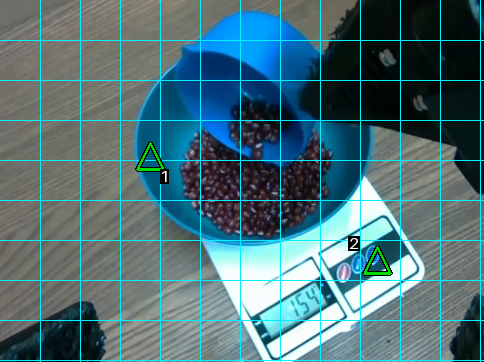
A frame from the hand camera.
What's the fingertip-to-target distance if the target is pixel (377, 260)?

23.4 centimeters.

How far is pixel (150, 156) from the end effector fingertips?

About 21.4 centimeters from pixel (150, 156).

